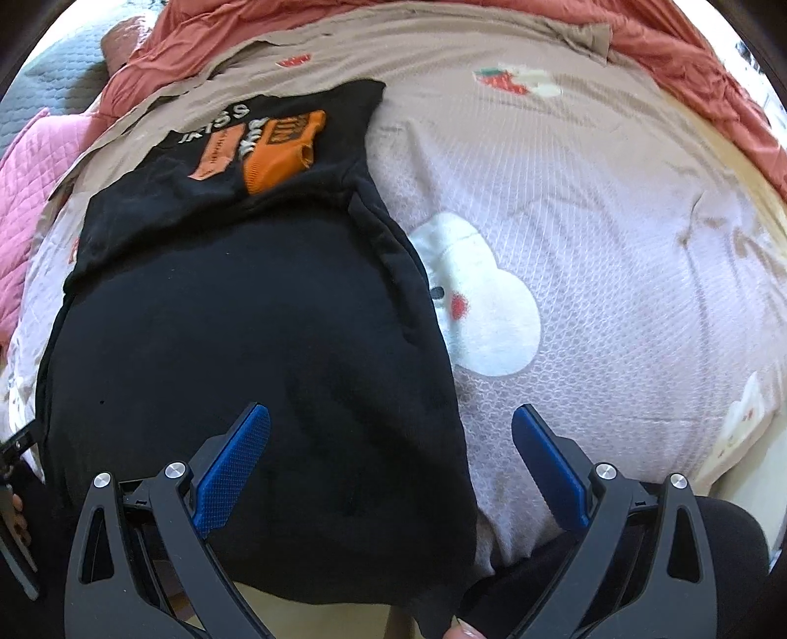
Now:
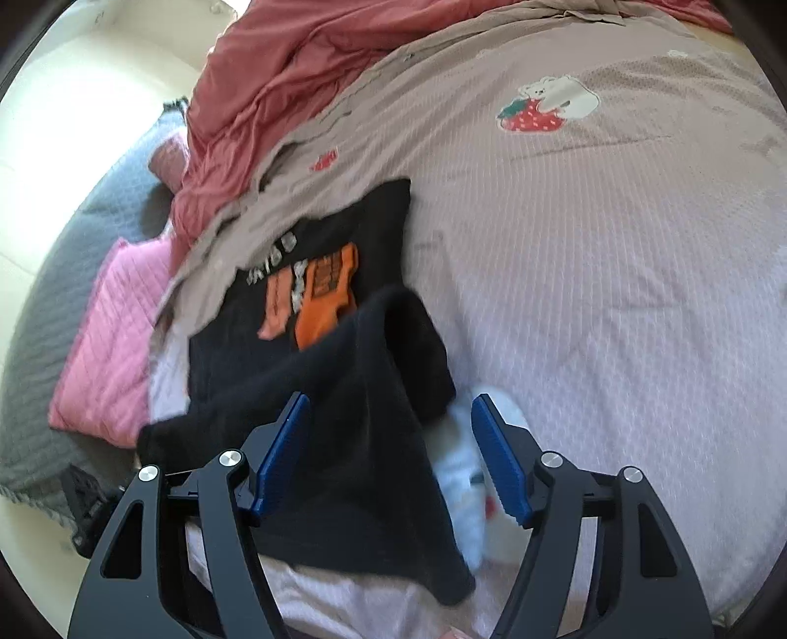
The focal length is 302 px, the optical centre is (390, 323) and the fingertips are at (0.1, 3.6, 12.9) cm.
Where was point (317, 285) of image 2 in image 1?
[275, 135]
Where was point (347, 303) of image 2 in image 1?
[310, 148]
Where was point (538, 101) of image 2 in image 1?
[513, 75]
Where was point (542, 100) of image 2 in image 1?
[516, 75]
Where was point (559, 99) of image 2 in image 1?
[530, 80]
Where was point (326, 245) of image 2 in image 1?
[290, 109]
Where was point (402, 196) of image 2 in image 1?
[378, 92]
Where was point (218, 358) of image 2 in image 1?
[128, 203]
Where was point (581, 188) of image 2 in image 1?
[532, 130]
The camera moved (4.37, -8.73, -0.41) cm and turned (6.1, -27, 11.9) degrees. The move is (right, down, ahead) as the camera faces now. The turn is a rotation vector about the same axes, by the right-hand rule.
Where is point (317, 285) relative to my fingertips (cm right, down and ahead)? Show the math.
Same point in image 1: (275, 135)
Lens distortion: too large to triangulate
Depth by eye ≈ 24.6 cm
Right of the camera ≈ -6.2 cm
Down from the camera ≈ -3.2 cm
From the fingertips = (right, down, depth) - fingertips = (-6.2, -3.2, 24.6) - (0.1, 3.6, 12.9) = (-6.3, -6.8, 11.7) cm
Between the fingers? no
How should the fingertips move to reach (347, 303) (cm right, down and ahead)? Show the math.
Same point in image 1: (310, 148)
Lens distortion: too large to triangulate
Depth by eye ≈ 21.4 cm
Right of the camera = (x - centre x) * depth / focal length = (347 - 390) * 21.4 / 302 = -3.0 cm
Down from the camera = (y - centre y) * depth / focal length = (303 - 323) * 21.4 / 302 = -1.4 cm
From the fingertips = (right, down, depth) - fingertips = (-3.0, -1.4, 21.4) - (0.1, 3.6, 12.9) = (-3.1, -5.0, 8.5) cm
Between the fingers? no
